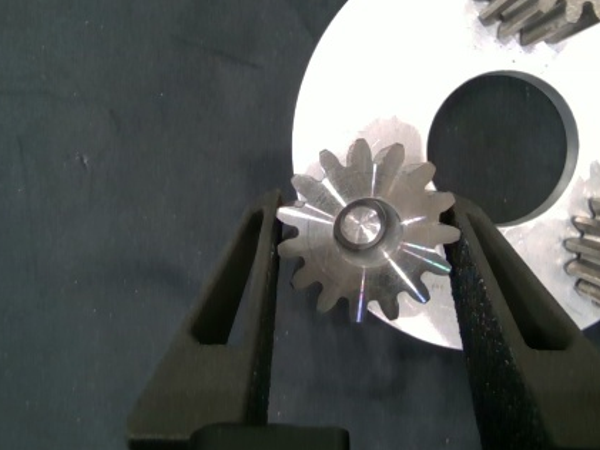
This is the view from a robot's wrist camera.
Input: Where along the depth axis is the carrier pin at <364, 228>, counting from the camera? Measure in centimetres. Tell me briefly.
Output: In camera coordinates, the carrier pin at <364, 228> has a depth of 11.1 cm.
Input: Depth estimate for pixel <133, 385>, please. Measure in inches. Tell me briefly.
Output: The estimated depth of pixel <133, 385> from the camera is 6.8 in.
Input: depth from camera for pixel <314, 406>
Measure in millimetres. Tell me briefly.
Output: The range from the camera to pixel <314, 406> is 173 mm.
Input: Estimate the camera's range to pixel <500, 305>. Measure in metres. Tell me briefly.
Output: From where the picture was taken, pixel <500, 305> is about 0.084 m away.
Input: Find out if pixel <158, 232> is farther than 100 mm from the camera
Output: Yes.
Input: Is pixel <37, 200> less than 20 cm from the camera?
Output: Yes.
